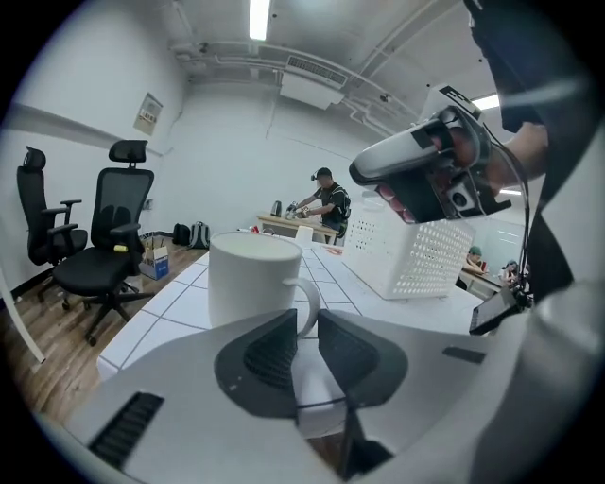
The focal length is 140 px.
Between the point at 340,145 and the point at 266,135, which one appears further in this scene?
the point at 340,145

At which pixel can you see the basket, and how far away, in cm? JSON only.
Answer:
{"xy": [416, 255], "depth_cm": 23.3}

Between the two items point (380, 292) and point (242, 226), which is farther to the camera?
point (242, 226)

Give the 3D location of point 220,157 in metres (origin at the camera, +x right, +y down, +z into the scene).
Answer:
(-1.429, -1.418, 2.011)

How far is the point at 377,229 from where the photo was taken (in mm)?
294

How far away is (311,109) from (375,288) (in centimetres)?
323.7

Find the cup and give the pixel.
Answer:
(252,281)

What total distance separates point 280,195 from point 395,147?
2.50 metres

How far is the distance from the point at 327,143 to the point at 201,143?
228.5 cm

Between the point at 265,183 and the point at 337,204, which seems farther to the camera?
the point at 265,183

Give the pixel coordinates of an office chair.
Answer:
[109, 236]

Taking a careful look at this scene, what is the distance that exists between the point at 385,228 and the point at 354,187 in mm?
2837

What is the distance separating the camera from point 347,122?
7.813 ft

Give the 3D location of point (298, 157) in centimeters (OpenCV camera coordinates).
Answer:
(-12.2, -150.3, 235.0)

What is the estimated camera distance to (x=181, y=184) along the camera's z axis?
1917mm

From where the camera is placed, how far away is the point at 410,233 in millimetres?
219

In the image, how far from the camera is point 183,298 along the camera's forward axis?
0.15 m

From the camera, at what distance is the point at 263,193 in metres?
2.35

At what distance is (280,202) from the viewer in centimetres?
197.4

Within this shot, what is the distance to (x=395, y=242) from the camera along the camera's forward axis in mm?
239
